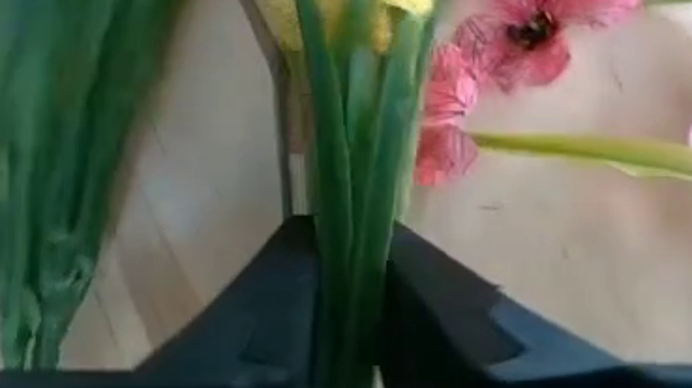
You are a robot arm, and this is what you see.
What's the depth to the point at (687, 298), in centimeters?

Close to 13.2cm.

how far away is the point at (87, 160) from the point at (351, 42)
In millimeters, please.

59mm

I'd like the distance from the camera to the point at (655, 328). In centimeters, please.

13.1cm from the camera.

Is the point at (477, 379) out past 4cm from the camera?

Yep.

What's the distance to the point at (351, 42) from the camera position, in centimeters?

It's 9.0cm away.

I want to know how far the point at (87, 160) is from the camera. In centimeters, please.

The camera is 11.4cm from the point at (87, 160).

